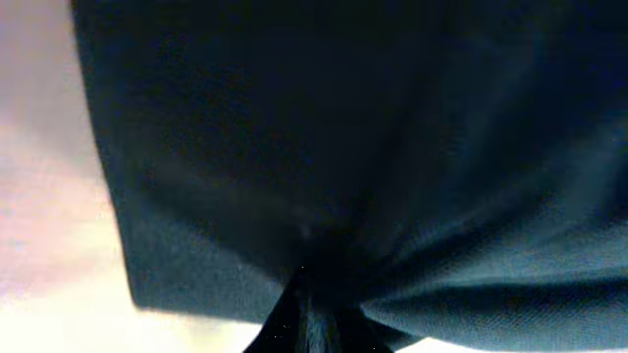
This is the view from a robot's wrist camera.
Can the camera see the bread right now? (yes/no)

No.

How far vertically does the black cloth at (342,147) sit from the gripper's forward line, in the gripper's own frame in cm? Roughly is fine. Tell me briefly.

Offset is 5 centimeters up.

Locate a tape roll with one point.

I don't see a tape roll.

